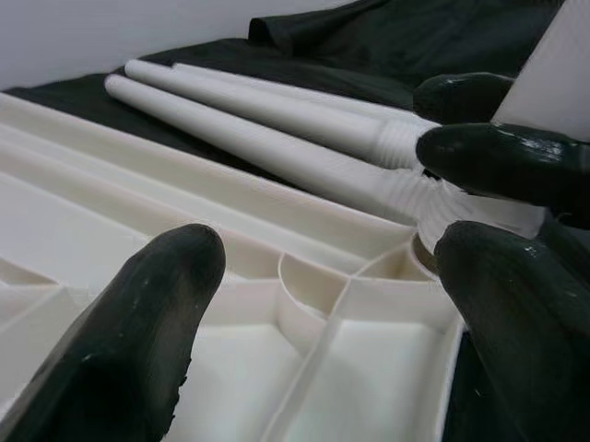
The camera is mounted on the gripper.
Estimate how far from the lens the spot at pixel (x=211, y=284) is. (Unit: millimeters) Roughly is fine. 93 mm.
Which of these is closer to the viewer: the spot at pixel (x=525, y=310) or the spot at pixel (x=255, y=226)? The spot at pixel (x=525, y=310).
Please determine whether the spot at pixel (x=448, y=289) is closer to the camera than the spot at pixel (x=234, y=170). Yes.
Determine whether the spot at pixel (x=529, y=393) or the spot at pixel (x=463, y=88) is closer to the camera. The spot at pixel (x=529, y=393).
